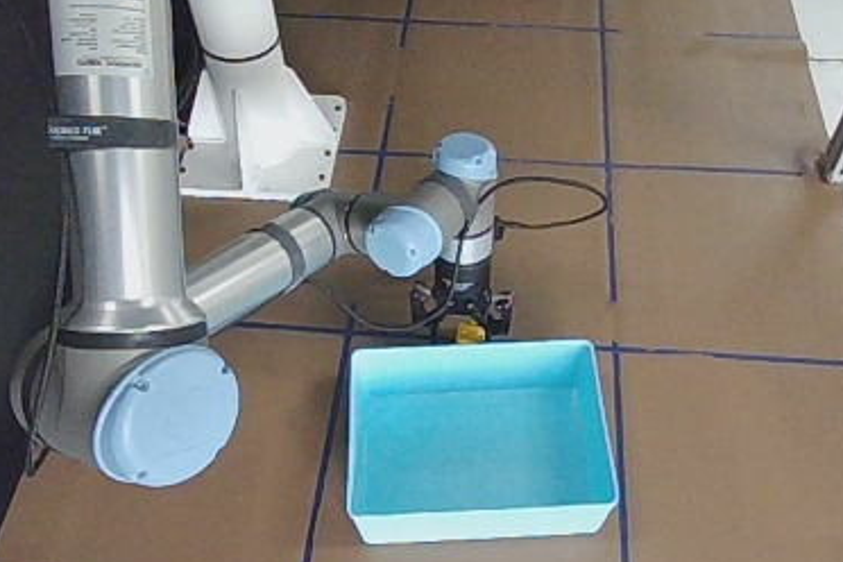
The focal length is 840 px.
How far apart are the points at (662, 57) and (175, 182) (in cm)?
125.7
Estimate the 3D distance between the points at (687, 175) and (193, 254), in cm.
84.4
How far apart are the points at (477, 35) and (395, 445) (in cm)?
96.0
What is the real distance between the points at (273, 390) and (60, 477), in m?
0.300
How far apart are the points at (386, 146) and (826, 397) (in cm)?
84.4
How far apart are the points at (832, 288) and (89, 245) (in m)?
1.094
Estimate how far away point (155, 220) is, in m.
0.639
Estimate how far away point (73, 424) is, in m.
0.653
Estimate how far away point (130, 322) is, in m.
0.632
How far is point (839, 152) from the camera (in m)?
1.387
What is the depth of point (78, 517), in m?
1.085
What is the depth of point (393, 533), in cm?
104.1
